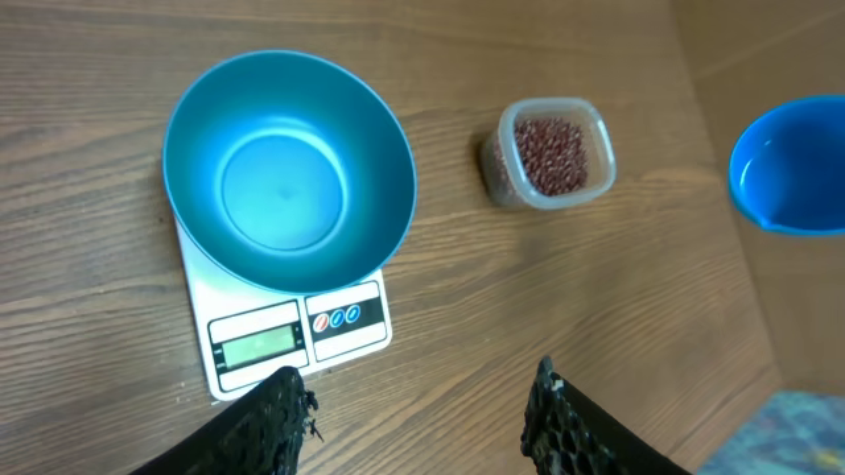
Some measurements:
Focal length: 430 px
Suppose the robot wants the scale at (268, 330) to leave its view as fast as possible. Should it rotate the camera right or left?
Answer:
right
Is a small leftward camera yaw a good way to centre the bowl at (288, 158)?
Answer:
yes
